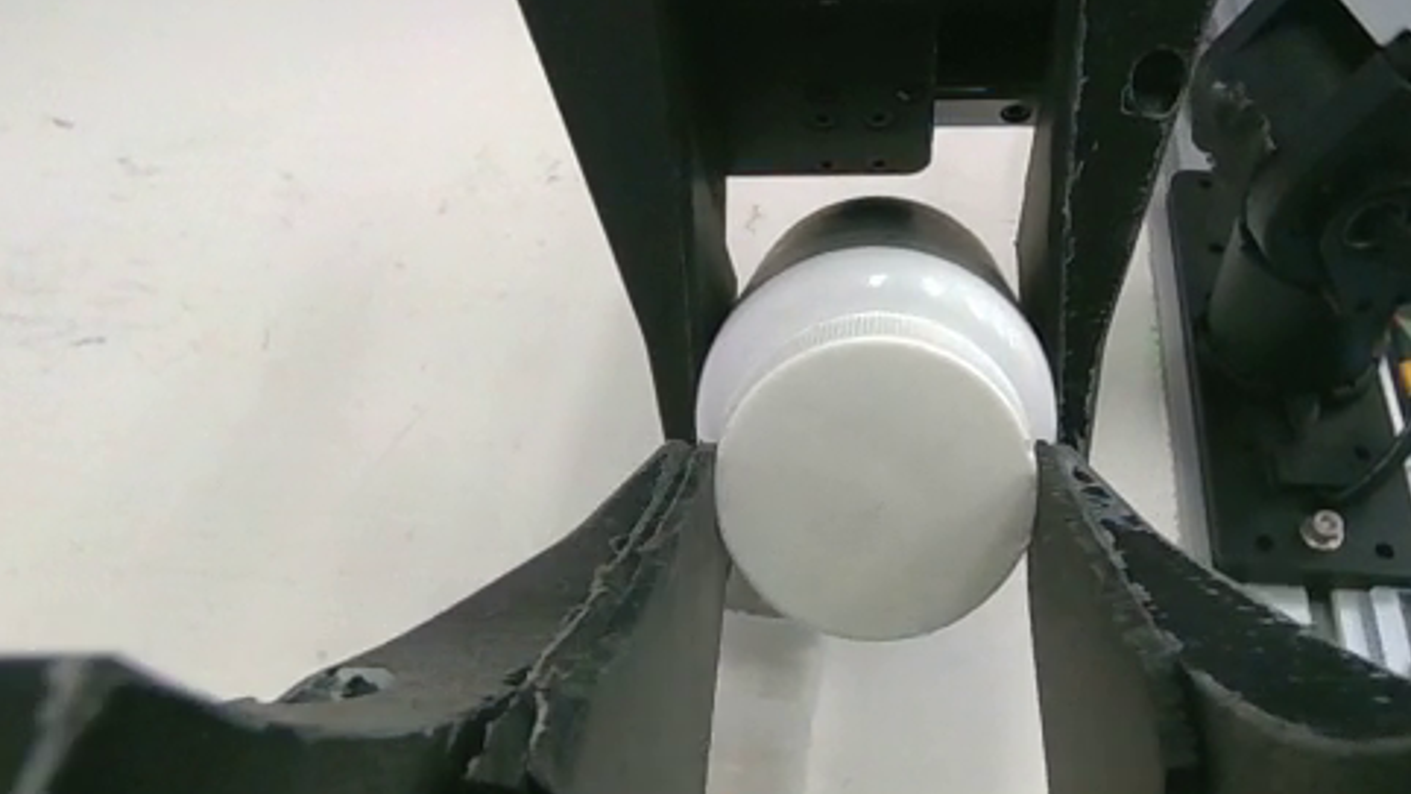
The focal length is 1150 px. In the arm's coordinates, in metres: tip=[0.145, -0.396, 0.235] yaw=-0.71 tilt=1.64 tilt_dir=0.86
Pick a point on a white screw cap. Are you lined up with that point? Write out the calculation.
White screw cap: pixel (879, 487)
Where the gripper would land, going straight down: (880, 472)
Offset right in the picture ≈ 0.000 m
Offset up in the picture ≈ -0.009 m
Picture right, in the arm's axes = (cos(yaw), sin(yaw)) = (cos(-0.71), sin(-0.71)) = (0.758, -0.652)
Picture up, in the arm's axes = (-sin(yaw), cos(yaw)) = (0.652, 0.758)
Move = offset right · picture right + offset up · picture up = 0.000 · (0.758, -0.652) + (-0.009) · (0.652, 0.758) = (-0.006, -0.007) m
Target = tip + move = (0.145, -0.396) + (-0.006, -0.007) = (0.139, -0.403) m
Length of the move = √((-0.006)² + (-0.007)²) = 0.009 m
Lined up (within 0.02 m)? 0.009 < 0.02, so yes
